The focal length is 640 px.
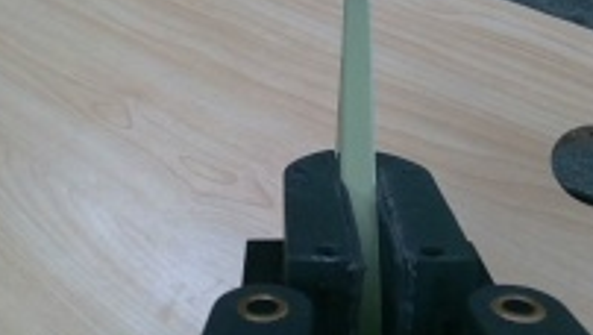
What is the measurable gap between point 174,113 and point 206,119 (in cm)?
2.0

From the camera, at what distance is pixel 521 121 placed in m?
0.341

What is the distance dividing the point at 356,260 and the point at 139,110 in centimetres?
31.3

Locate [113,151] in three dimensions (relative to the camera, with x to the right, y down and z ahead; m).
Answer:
(-0.103, -0.009, 0.359)

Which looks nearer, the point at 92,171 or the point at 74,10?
the point at 92,171

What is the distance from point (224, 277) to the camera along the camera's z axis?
12.35 inches

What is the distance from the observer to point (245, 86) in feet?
1.223

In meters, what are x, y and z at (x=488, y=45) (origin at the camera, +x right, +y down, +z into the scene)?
(0.111, -0.071, 0.369)

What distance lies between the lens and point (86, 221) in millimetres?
337

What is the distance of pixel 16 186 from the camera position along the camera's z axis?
35.4 cm

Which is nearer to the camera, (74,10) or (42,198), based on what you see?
(42,198)

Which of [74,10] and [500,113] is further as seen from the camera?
[74,10]

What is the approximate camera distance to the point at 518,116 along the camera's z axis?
1.126 feet

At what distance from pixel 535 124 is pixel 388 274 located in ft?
0.923

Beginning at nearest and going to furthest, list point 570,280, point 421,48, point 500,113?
point 570,280
point 500,113
point 421,48

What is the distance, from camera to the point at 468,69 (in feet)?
1.190

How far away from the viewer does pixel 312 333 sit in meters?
0.068

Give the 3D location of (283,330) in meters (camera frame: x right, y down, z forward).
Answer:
(-0.001, 0.017, 0.068)

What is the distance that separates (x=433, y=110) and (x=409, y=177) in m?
0.257

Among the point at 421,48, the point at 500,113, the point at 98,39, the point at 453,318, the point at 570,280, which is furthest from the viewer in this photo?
the point at 98,39

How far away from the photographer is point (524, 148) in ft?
1.090

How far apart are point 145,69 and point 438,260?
1.107 feet

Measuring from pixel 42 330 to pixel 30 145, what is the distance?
113mm
